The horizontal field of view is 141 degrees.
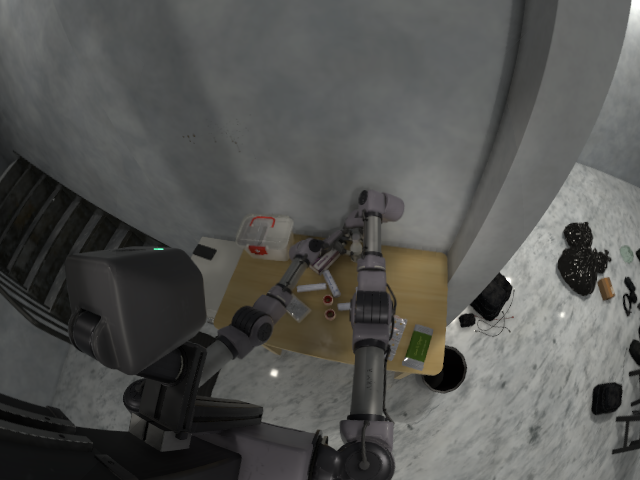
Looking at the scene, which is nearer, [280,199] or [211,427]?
[211,427]

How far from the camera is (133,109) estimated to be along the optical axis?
72.3cm

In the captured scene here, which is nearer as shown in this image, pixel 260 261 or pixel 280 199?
pixel 280 199

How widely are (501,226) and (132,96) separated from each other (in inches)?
50.77

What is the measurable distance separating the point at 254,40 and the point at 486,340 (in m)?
1.94

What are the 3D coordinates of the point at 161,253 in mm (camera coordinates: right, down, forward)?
(-130, 11, 186)

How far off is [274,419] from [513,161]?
1.70m

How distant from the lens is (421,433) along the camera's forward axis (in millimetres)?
1151

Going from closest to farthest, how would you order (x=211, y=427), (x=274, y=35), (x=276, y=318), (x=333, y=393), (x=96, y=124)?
(x=211, y=427) < (x=274, y=35) < (x=276, y=318) < (x=96, y=124) < (x=333, y=393)

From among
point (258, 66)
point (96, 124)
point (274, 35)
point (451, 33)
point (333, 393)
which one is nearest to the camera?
point (451, 33)

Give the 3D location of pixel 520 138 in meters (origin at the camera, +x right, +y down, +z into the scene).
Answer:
(0.420, -0.213, 0.403)

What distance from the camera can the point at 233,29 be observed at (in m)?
0.47

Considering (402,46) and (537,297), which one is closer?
(402,46)

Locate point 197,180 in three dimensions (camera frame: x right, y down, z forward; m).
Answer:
(-0.523, -0.254, 1.008)

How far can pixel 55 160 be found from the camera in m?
1.14

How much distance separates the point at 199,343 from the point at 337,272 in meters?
1.30

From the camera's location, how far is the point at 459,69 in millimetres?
437

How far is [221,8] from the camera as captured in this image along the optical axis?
0.42 meters

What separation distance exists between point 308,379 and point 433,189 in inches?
51.49

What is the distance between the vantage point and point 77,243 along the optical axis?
1.51 metres

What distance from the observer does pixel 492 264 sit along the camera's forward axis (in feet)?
2.49

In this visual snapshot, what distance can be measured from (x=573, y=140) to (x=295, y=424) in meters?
1.77

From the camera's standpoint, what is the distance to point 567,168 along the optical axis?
1.280 feet
